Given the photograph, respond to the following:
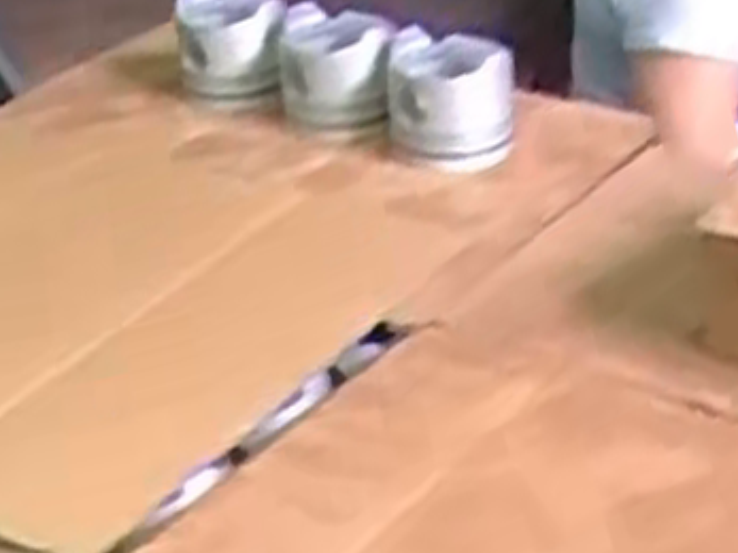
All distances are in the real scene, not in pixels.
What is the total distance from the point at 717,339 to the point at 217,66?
47.8 centimetres

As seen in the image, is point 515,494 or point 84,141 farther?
point 84,141

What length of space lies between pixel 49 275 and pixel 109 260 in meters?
0.048

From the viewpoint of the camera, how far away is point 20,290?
1.240 metres

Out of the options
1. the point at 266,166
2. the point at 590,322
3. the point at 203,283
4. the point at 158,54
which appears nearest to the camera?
the point at 590,322

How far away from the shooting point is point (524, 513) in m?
0.852

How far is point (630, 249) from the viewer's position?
1042 mm

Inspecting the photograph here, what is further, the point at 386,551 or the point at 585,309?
the point at 585,309

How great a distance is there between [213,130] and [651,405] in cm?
48.6

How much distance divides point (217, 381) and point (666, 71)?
1.476ft

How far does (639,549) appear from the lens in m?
0.817

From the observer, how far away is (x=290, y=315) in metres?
1.110

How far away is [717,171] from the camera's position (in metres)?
1.238

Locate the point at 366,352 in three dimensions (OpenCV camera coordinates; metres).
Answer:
(-0.001, 0.047, 0.987)

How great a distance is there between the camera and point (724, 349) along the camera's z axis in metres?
0.969

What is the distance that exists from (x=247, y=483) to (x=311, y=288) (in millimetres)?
245

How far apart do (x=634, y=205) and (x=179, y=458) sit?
36.1cm

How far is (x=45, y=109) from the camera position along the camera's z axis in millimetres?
1253

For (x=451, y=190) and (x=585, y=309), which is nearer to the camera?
(x=585, y=309)

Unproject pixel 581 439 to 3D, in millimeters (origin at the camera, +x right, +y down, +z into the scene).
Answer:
(119, 91, 899)

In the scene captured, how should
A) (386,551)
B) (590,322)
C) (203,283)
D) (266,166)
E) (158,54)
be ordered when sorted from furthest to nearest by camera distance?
(158,54) > (266,166) > (203,283) > (590,322) > (386,551)

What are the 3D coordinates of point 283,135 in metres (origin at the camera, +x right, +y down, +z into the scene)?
(-0.066, -0.110, 1.244)

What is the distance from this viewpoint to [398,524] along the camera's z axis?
84.9 centimetres
